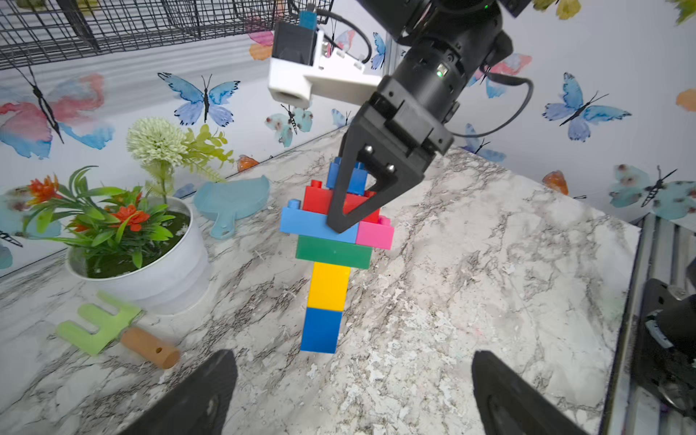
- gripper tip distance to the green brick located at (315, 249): 10.7 centimeters
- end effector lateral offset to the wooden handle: left 26.3 centimeters
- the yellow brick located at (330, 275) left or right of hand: left
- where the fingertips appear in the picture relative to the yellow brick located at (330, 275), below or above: below
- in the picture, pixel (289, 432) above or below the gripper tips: below
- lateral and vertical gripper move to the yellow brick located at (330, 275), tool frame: left 1.7 centimeters / down 4.1 centimeters
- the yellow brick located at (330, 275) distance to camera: 20.3 centimeters
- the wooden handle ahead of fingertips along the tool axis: 14.5 centimeters
